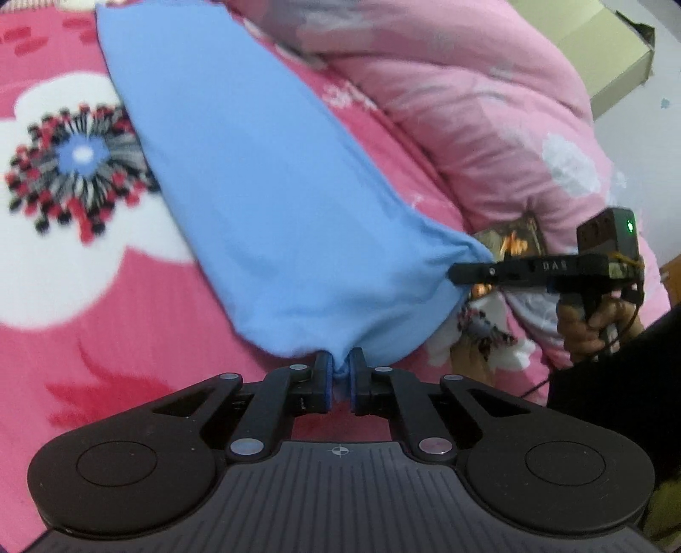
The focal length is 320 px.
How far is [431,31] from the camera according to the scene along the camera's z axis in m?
0.335

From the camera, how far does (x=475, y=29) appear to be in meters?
0.323

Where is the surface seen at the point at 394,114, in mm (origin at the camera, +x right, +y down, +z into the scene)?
(77, -244, 418)

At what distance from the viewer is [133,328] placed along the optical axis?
0.141 m

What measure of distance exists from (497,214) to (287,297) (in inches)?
13.19

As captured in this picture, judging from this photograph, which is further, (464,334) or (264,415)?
(464,334)

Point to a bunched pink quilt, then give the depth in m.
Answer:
(490, 106), 0.356 m

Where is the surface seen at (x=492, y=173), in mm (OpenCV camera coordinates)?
(202, -145, 378)

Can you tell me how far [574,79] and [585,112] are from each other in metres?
0.077

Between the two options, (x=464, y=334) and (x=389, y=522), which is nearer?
(x=389, y=522)

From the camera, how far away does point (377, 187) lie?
321mm

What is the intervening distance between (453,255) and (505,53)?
361 millimetres

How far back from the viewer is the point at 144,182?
0.177 metres

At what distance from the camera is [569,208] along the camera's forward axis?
352 mm

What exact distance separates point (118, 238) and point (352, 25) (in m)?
0.426

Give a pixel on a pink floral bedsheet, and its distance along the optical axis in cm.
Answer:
(76, 263), 13.2 cm

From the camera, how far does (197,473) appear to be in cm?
4.8

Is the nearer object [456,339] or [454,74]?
[456,339]

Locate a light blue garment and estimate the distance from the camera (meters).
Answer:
(256, 191), 0.223 meters

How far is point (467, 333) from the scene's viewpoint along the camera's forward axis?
0.354 m
